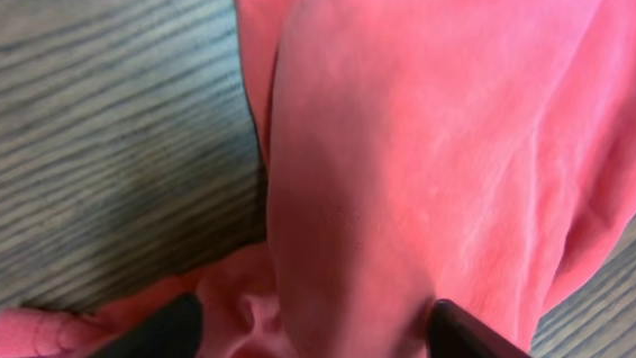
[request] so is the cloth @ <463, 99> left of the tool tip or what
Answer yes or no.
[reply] no
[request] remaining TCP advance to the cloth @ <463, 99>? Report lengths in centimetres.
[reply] 3
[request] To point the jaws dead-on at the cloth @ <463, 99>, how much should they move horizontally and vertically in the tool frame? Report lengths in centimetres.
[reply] right: 4, then up: 5
